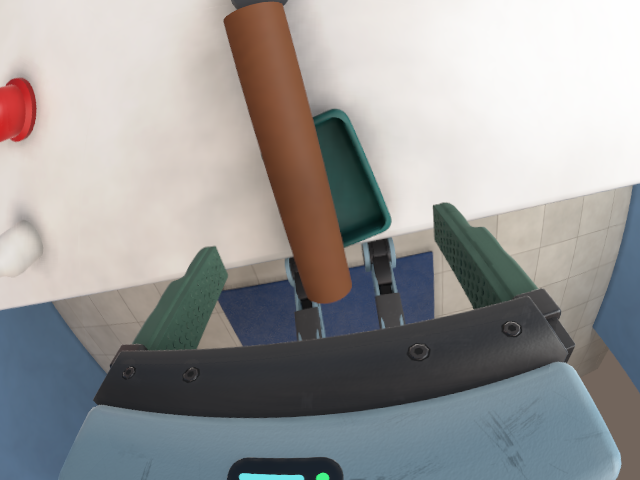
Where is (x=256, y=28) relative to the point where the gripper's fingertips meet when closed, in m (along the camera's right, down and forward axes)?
(-0.043, -0.137, 0.010)

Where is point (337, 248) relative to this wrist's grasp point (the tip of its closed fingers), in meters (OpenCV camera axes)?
(0.012, 0.006, 0.097)

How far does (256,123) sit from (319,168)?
56mm

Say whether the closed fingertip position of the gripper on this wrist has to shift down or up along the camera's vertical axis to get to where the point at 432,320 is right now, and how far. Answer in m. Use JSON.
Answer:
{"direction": "down", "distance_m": 0.016}

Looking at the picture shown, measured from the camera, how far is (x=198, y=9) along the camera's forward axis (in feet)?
0.68

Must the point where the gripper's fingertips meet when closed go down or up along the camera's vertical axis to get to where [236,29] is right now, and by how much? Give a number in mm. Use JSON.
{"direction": "up", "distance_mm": 139}

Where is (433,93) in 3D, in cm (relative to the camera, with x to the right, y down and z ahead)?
(10.3, -13.3, 24.4)

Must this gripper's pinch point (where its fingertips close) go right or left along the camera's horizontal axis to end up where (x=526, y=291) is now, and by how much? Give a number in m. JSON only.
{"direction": "right", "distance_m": 0.059}

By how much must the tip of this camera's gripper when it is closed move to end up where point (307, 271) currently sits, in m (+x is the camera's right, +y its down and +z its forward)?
(-0.012, 0.025, 0.100)

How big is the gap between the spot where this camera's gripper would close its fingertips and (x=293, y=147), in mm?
84

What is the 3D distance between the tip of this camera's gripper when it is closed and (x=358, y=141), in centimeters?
12.5

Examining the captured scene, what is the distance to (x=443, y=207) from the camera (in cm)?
13.5

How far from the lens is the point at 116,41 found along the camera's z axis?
0.21 meters

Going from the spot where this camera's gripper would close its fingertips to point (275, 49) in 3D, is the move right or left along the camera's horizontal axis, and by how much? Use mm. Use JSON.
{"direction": "left", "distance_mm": 31}

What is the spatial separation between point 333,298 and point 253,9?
0.23m

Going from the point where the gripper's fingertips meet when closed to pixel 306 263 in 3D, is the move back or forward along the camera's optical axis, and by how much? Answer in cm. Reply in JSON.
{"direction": "forward", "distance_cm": 9.5}

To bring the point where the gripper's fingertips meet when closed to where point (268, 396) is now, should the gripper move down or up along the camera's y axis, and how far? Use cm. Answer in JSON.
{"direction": "down", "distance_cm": 2.9}

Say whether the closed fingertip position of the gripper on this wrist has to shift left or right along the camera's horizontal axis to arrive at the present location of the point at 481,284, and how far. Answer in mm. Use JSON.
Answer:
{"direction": "right", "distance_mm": 51}

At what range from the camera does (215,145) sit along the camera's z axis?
27.0cm

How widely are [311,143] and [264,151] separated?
0.111 feet
